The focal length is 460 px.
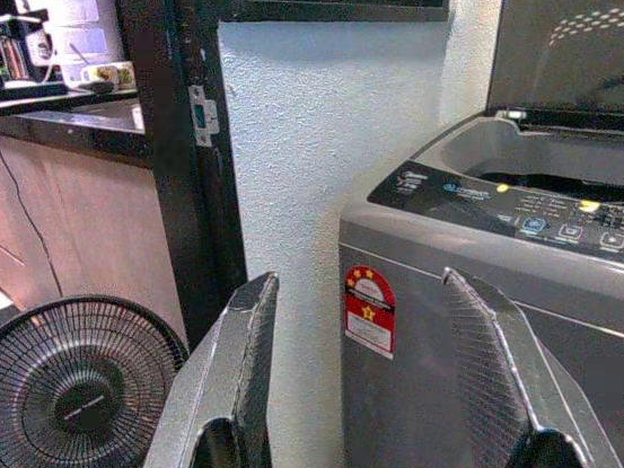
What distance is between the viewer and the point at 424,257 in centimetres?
47.6

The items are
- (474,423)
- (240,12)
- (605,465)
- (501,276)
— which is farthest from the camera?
(240,12)

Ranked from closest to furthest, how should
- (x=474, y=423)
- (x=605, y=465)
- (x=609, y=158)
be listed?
(x=605, y=465) < (x=474, y=423) < (x=609, y=158)

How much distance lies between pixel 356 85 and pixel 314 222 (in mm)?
227

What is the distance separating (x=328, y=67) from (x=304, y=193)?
185mm

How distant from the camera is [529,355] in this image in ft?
0.253

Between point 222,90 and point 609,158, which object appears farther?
point 609,158

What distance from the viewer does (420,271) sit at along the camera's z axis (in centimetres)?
48.4

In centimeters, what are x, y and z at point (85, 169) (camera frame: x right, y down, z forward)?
(-43.8, -12.4, 87.4)

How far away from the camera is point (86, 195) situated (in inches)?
35.73

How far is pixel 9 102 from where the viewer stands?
1063 millimetres

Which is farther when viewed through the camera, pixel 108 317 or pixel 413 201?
pixel 108 317

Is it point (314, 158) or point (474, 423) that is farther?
point (314, 158)

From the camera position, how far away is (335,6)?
2.057 feet

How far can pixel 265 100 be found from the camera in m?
0.576

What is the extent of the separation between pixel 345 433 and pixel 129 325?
0.368 m

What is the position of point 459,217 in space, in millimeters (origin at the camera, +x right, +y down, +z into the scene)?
(149, -17, 467)

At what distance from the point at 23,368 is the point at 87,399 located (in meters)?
0.104

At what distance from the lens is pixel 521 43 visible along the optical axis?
718 mm

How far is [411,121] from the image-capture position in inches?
35.57

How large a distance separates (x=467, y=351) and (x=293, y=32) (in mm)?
570

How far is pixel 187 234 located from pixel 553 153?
0.557 m

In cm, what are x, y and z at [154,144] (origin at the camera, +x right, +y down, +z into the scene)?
(-20.0, -11.3, 57.5)
